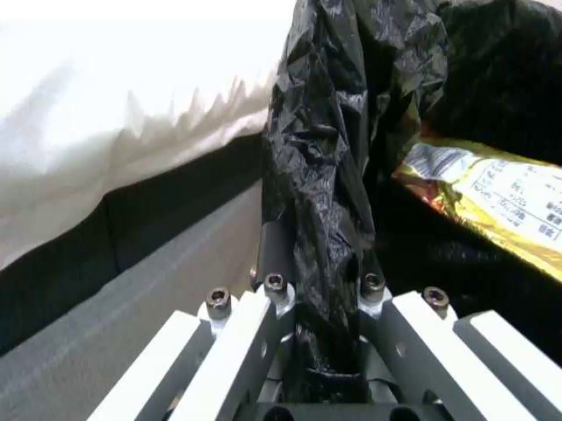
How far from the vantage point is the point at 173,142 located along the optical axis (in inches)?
14.25

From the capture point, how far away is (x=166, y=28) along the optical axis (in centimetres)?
32.5

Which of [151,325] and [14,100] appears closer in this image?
[14,100]

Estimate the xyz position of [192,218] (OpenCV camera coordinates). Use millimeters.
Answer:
(-161, 6, 510)

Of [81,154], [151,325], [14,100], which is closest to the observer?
[14,100]

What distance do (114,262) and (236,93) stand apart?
0.252 metres

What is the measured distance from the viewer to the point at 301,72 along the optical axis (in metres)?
0.118

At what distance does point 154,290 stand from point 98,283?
0.078m

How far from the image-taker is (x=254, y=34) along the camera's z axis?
45.7 centimetres

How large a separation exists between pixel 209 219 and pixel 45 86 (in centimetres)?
33.7

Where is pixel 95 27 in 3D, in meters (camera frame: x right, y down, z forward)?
(-0.171, -0.127, 0.259)

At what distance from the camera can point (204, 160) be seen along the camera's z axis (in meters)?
0.498

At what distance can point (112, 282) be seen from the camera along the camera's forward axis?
39.4 cm

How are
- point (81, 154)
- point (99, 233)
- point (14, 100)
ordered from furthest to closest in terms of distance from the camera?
1. point (99, 233)
2. point (81, 154)
3. point (14, 100)

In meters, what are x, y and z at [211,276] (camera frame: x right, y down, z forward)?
(-0.144, 0.096, 0.582)

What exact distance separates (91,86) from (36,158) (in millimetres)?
64

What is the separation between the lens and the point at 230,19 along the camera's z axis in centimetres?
41.2

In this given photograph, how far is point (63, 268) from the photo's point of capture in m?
0.328

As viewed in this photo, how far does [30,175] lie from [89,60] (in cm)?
8.9

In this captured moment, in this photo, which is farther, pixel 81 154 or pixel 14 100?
pixel 81 154

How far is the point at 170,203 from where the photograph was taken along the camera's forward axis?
450mm

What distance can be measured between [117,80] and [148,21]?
6.6 centimetres

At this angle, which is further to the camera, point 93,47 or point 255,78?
point 255,78
